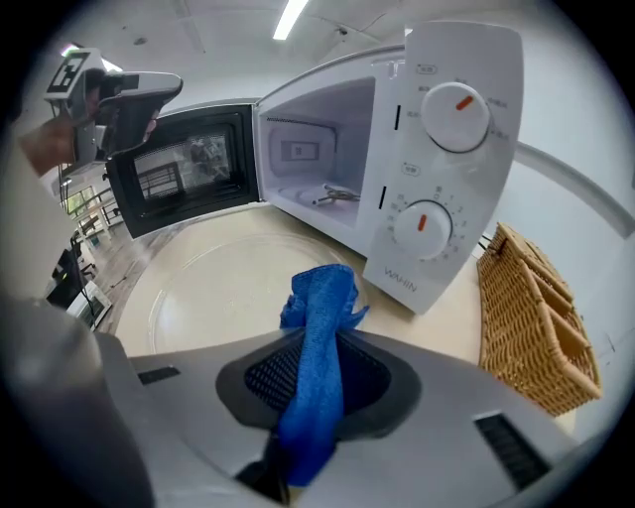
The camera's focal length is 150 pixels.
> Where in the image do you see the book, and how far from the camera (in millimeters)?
I can't spot any book.
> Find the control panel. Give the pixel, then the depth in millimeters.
(439, 159), 82 millimetres
